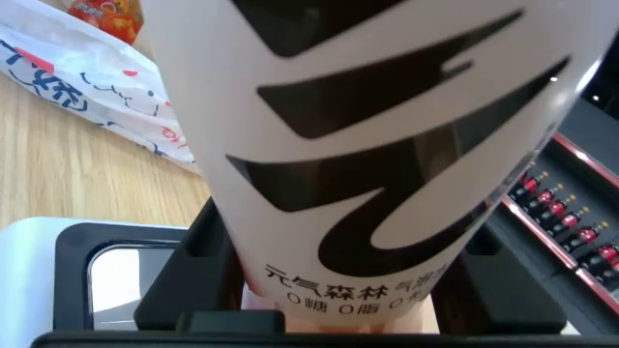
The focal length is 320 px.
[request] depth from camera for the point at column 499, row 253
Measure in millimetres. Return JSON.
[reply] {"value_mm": 81}
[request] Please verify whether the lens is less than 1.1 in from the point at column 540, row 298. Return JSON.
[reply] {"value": false}
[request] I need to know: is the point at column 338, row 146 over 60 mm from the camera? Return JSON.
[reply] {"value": false}
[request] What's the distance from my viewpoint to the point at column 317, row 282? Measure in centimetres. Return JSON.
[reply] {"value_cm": 7.0}
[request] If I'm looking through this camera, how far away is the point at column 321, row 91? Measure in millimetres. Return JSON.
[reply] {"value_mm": 40}
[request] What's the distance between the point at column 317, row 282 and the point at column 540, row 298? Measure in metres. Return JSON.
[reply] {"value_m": 0.049}
